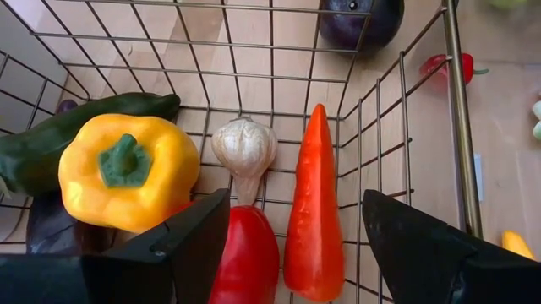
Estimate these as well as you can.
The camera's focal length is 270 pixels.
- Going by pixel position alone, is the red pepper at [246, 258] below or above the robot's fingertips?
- Below.
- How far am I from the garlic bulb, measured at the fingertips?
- Approx. 8.9cm.
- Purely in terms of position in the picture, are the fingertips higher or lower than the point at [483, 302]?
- Higher.
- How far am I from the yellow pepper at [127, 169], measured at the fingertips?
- Approx. 10.3cm.
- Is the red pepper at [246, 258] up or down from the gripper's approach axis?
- Down.
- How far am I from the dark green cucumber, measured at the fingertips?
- Approx. 16.4cm.
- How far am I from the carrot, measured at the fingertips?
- Approx. 7.3cm.
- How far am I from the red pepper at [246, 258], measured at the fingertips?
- Approx. 5.6cm.
